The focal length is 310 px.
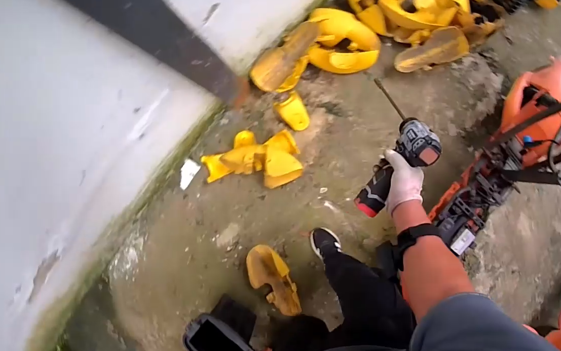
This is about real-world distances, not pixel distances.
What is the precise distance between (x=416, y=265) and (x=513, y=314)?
1.388 metres

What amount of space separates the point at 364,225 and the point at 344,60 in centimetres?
70.2

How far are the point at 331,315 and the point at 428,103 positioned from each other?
1032 mm

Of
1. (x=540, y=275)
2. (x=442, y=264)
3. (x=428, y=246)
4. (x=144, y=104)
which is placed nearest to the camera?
(x=442, y=264)

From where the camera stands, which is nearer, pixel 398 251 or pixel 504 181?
pixel 398 251

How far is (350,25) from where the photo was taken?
45.56 inches

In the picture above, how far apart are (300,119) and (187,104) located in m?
0.483

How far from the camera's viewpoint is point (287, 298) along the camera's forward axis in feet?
4.217

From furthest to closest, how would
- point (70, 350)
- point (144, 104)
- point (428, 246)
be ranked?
point (70, 350), point (144, 104), point (428, 246)

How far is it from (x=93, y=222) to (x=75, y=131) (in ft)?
1.858

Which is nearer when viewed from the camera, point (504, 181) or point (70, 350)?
point (504, 181)

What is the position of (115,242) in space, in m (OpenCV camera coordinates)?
(-0.818, 0.352, 1.374)

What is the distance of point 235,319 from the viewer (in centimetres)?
118.9

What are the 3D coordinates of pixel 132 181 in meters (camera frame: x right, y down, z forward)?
(-0.578, 0.035, 1.123)

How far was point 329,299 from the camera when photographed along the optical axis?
4.197ft

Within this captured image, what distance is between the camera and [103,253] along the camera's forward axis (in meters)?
1.345

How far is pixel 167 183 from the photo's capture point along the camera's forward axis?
1356 mm

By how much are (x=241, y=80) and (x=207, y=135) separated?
29.8 centimetres

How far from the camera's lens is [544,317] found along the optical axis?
1.117 meters

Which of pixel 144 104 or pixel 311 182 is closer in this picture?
pixel 144 104

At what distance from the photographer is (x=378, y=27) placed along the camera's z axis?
114.1cm

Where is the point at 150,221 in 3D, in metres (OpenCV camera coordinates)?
(-0.636, 0.233, 1.421)

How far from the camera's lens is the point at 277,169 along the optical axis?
120.7 cm
